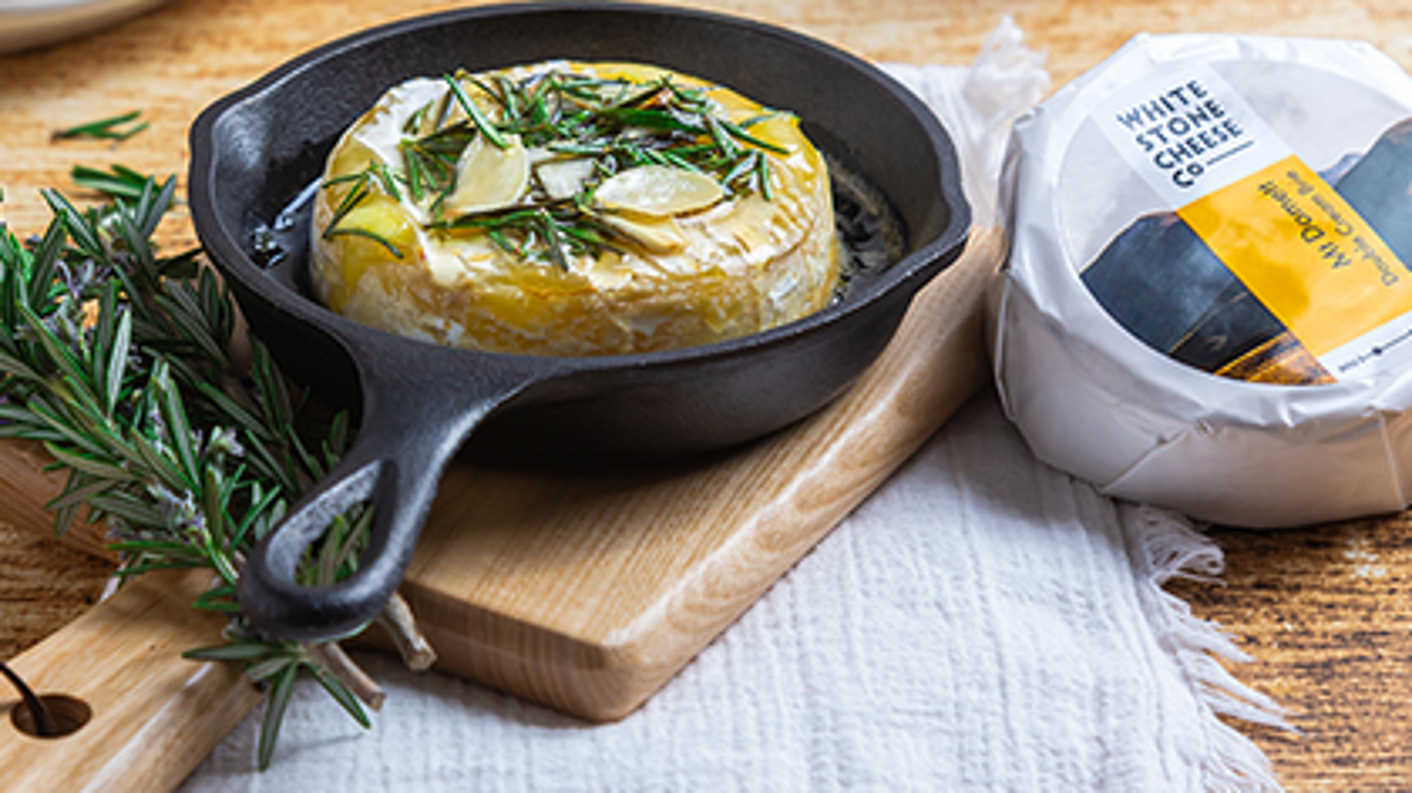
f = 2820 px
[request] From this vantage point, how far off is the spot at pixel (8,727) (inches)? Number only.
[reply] 19.8
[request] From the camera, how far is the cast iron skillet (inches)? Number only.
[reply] 20.4
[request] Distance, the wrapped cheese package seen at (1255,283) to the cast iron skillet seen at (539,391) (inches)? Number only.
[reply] 6.1
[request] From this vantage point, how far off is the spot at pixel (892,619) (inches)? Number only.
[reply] 21.8
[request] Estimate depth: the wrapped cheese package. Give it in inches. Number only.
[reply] 22.7
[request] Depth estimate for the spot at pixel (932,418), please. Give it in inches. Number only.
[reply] 23.4
